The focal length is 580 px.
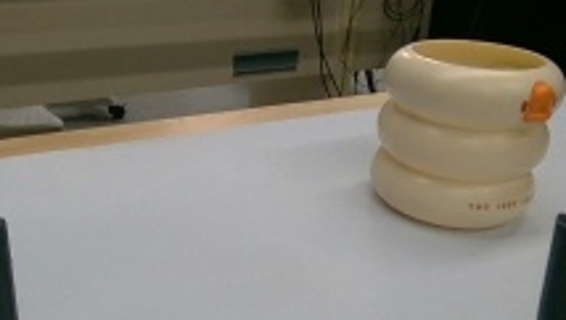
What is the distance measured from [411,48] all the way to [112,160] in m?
0.229

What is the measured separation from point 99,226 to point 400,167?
0.191 m

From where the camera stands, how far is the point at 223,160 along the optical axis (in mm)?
449

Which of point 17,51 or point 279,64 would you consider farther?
point 279,64

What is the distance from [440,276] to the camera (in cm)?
32.2

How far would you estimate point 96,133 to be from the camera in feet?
1.749

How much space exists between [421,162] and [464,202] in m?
0.034

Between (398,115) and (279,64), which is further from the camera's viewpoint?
(279,64)

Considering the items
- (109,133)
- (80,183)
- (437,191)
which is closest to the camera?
(437,191)

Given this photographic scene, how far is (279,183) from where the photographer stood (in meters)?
0.416

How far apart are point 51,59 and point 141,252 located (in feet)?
4.017

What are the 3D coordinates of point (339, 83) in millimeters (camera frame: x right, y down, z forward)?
(171, -235, 1843)

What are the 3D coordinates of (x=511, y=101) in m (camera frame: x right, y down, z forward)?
(0.123, -0.031, 0.331)

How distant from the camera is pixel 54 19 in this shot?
136.0cm

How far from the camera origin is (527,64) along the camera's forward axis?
0.376m

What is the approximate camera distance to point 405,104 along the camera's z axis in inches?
13.93

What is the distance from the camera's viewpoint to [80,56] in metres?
1.429

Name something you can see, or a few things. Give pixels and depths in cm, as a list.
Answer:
- cup (466,133): 34.2 cm
